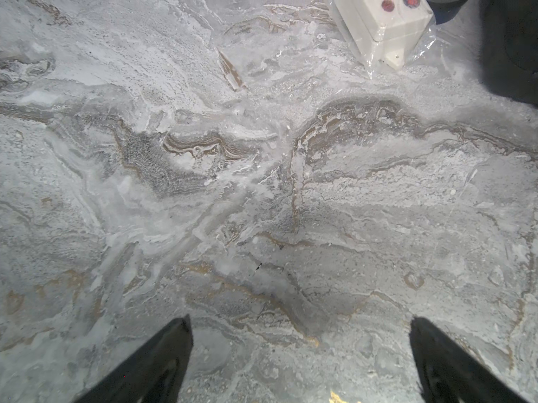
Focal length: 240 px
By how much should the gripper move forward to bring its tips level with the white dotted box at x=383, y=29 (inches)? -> 7.0
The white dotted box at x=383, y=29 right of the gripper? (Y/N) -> Y.
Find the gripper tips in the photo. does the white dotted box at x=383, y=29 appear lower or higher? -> Higher.
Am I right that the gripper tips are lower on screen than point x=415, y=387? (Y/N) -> N.
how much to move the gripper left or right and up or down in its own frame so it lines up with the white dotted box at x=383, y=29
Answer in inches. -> right: 2.8, up: 4.7
